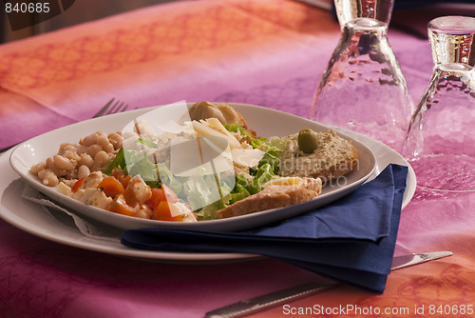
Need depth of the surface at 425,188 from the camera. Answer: 0.690 m
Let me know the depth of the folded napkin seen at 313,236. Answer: 0.560 m
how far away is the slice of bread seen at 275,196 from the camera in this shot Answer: 0.582 m
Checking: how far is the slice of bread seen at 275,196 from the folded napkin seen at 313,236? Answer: 0.038 m
